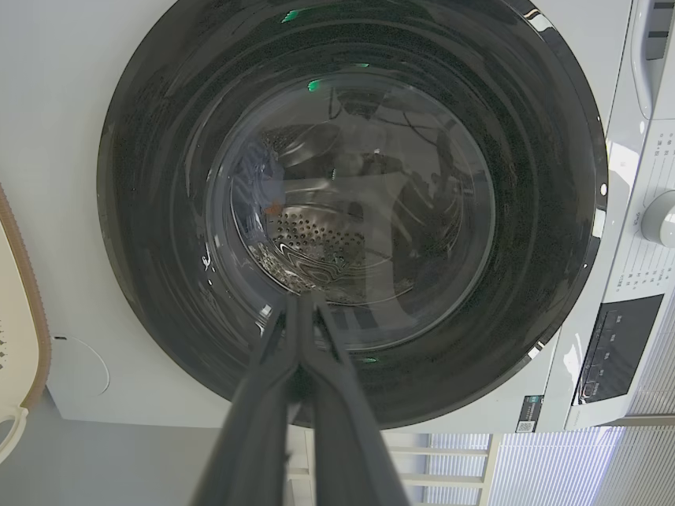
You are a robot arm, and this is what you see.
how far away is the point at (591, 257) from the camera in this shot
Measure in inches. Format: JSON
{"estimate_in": 13.6}
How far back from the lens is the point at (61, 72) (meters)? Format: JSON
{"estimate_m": 0.317}
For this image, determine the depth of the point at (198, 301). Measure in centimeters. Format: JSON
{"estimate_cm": 38.8}
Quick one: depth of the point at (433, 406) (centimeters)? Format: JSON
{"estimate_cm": 42.4}
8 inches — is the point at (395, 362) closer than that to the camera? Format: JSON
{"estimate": false}
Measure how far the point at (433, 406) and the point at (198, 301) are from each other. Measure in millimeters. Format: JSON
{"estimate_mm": 271}
